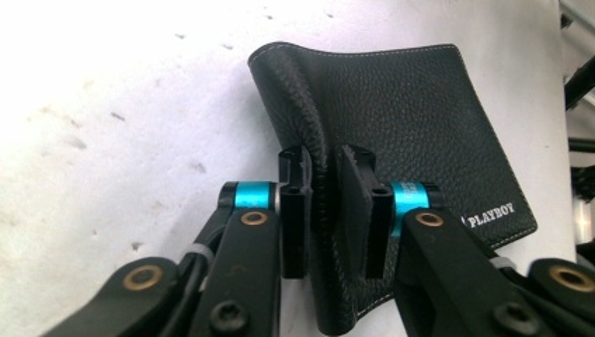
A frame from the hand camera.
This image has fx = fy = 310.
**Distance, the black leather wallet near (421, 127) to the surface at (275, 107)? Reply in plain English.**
About 2.6 in, straight-line.

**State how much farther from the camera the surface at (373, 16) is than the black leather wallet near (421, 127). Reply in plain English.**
1.5 in behind.

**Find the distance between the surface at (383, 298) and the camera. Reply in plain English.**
The camera is 3.7 in from the surface at (383, 298).

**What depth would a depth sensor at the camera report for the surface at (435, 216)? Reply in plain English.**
The camera is 2.8 in from the surface at (435, 216).

